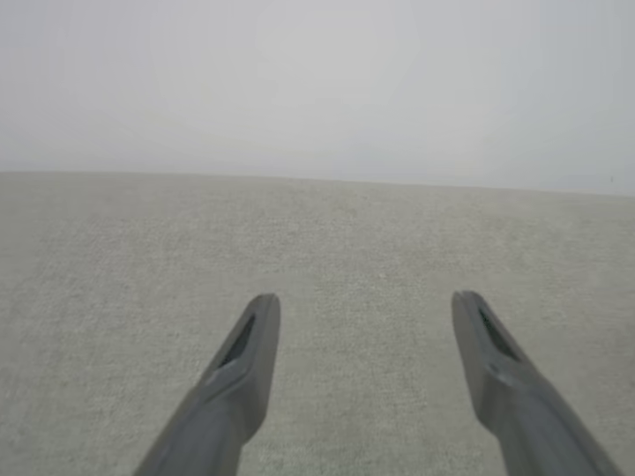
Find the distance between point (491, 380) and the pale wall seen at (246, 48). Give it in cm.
49.3 centimeters
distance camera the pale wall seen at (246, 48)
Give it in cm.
49.5 centimeters
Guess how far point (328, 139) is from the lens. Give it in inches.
22.2 inches
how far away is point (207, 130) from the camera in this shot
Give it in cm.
53.9 centimeters
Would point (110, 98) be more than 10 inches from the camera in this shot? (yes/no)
yes
